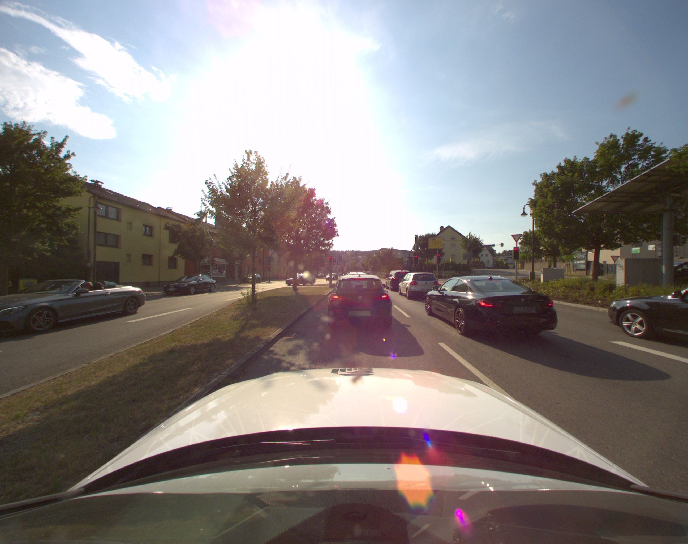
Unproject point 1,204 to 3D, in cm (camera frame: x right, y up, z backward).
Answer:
(-1439, 269, -1066)

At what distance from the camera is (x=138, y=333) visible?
6704 mm

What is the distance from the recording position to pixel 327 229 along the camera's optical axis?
18165 millimetres

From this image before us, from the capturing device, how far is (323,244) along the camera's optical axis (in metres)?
18.1

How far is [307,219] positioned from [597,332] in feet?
50.0

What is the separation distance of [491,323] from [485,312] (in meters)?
0.28

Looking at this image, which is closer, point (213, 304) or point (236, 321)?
point (236, 321)

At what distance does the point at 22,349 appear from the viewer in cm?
531

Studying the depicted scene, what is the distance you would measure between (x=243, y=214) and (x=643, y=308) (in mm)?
10370

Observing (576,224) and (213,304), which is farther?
(576,224)

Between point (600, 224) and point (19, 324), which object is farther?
point (600, 224)

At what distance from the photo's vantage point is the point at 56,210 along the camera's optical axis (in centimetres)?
1283

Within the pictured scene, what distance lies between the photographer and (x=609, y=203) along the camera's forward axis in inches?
443

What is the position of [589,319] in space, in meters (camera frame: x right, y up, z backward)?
(7.16, -1.43, -7.65)

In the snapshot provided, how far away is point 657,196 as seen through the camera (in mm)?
10071

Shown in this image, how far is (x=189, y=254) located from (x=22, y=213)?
1103 centimetres

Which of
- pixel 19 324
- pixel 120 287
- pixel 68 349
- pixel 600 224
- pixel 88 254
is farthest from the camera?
pixel 88 254

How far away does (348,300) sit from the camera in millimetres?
6659

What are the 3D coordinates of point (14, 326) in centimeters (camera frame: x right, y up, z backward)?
(-871, -143, -672)

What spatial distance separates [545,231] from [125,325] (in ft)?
64.6

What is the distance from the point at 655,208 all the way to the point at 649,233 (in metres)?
2.24

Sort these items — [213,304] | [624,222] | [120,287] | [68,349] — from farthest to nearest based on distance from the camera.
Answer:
[624,222], [213,304], [120,287], [68,349]

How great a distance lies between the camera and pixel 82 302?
7.88 m
